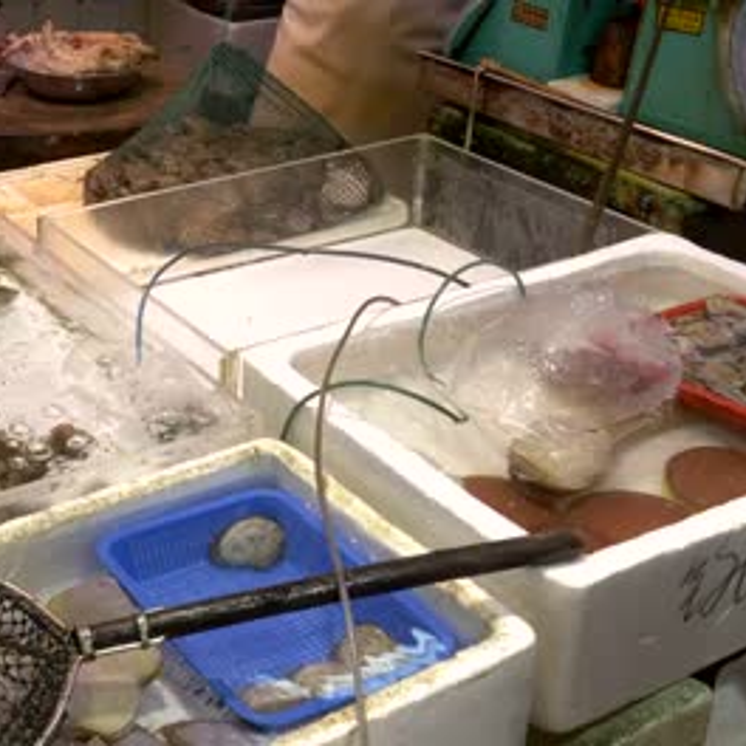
[request] 0.5 metres of clearance, enough for the blue plastic tray at pixel (278, 640)? Write 1 for yes and 0 for no.
[reply] 1
[request] Find the depth of the metal bowl. I need it in m. A rough figure will do. Use a full sentence.
[reply] In camera coordinates, the metal bowl has a depth of 3.3 metres.
[request] For the fishing net at pixel (233, 145) and the plastic bag at pixel (566, 365), which is farther from the camera? Use a full sentence.
[reply] Ranking the fishing net at pixel (233, 145) and the plastic bag at pixel (566, 365) by depth, the farther comes out as the fishing net.
[request] Give me the longest visible dimension of the blue plastic tray at pixel (278, 640). I need it in m. A rough figure will do. Use a full sentence.
[reply] A ruler laid along the blue plastic tray at pixel (278, 640) would read about 0.4 metres.
